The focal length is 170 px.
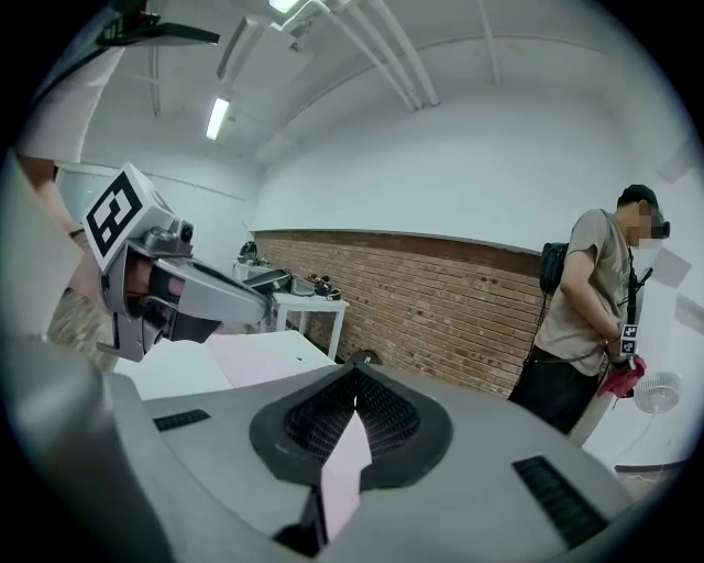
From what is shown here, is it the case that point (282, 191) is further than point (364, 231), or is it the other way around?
point (282, 191)

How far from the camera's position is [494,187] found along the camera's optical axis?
806 millimetres

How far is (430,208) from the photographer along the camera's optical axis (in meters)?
1.077

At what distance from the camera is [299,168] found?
7.252 feet

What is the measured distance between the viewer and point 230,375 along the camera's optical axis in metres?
0.316

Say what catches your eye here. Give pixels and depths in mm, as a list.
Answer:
- brick wall (440, 296): 1130 mm

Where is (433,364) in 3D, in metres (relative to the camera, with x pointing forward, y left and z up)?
(1.115, -0.589, -0.594)

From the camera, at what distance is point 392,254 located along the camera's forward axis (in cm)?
138.0

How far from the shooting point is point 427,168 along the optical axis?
1.083m

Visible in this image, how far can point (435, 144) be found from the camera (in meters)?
1.031

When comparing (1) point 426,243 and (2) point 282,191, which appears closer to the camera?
(1) point 426,243

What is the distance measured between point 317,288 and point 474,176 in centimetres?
146.6

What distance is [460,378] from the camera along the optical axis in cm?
99.0

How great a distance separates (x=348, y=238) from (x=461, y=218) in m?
1.073

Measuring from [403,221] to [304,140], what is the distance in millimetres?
2575

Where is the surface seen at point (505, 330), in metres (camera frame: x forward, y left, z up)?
(0.847, -0.975, -0.293)

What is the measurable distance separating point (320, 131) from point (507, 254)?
2865 mm

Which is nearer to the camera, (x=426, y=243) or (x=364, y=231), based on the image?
(x=426, y=243)
